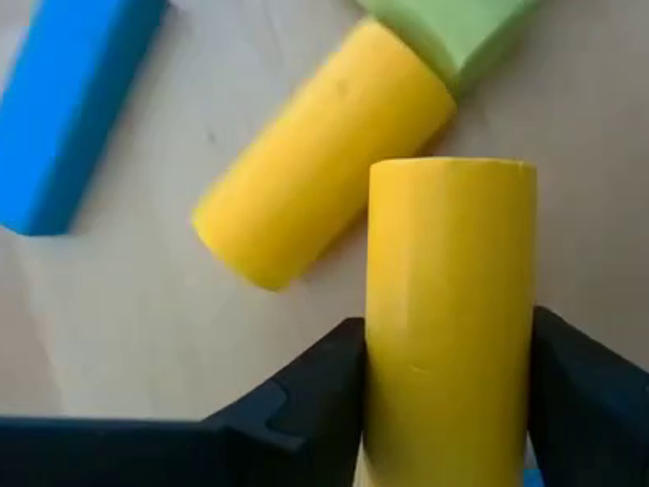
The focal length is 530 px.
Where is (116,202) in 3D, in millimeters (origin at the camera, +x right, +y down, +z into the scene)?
(-60, -12, 159)

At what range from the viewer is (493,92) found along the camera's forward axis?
13.1 cm

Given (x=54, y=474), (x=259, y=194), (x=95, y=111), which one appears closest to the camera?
(x=54, y=474)

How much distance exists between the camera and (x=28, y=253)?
0.166 metres

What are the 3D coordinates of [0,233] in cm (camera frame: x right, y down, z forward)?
(-9.8, -0.3, 16.9)

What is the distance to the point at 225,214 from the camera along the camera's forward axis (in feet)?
0.403

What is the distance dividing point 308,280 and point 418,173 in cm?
6.9

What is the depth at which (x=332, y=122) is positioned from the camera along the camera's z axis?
0.117 meters

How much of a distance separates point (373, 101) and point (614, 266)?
72 millimetres

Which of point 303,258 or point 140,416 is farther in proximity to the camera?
point 140,416

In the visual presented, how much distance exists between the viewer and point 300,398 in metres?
0.067

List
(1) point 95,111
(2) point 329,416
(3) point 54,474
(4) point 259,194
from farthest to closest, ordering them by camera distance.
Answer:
(1) point 95,111, (4) point 259,194, (2) point 329,416, (3) point 54,474

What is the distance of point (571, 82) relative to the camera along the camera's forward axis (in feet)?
0.413

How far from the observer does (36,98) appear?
0.147 metres

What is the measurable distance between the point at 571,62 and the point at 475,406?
9.2 cm

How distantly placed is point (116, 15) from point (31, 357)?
0.337 ft

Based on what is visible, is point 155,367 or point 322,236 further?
point 155,367

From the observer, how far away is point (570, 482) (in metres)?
0.074

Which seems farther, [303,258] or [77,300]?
[77,300]

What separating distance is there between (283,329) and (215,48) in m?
0.081

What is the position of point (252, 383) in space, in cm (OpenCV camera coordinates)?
(-2.0, 3.9, 14.9)

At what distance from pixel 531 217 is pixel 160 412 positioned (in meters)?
0.121

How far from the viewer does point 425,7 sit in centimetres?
11.0
